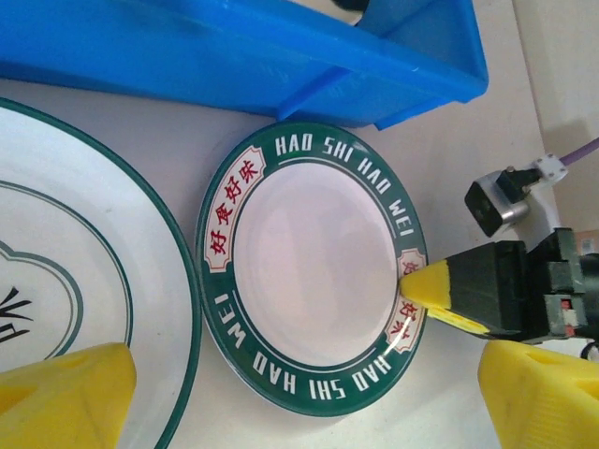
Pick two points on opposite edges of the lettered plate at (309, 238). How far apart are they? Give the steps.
Physical size ≈ 17.6 cm
Opposite edges: (311, 123), (311, 414)
Size in the image = 414 - 123 = 291 px
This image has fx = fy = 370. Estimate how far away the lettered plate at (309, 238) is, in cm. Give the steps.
Distance = focal length × physical size / size in the image = 370 × 17.6 / 291 = 22.4 cm
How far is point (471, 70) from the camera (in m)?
0.225
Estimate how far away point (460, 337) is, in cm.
33.2
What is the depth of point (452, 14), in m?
0.229
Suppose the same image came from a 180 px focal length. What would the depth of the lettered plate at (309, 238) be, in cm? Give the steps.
Distance = focal length × physical size / size in the image = 180 × 17.6 / 291 = 10.9 cm
